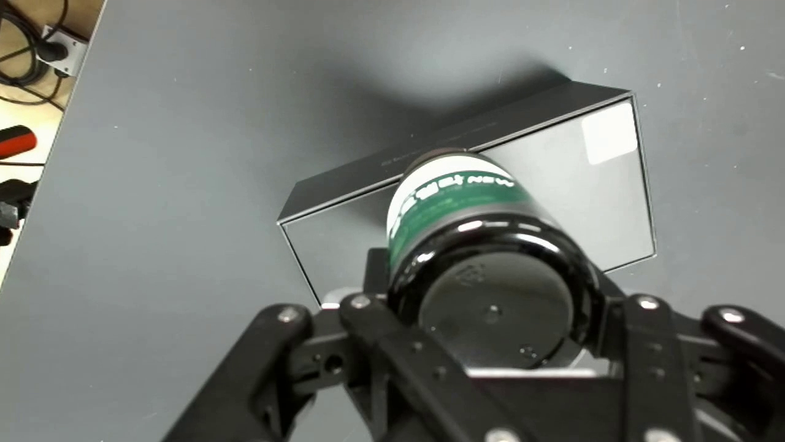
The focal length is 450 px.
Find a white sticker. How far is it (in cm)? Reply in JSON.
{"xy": [609, 124], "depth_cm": 23.6}
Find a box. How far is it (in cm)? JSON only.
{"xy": [560, 137], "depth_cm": 23.7}
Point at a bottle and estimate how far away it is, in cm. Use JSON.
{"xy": [494, 278], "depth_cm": 13.3}
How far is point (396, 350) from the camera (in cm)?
9.4
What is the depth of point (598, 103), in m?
0.234
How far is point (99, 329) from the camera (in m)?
0.356
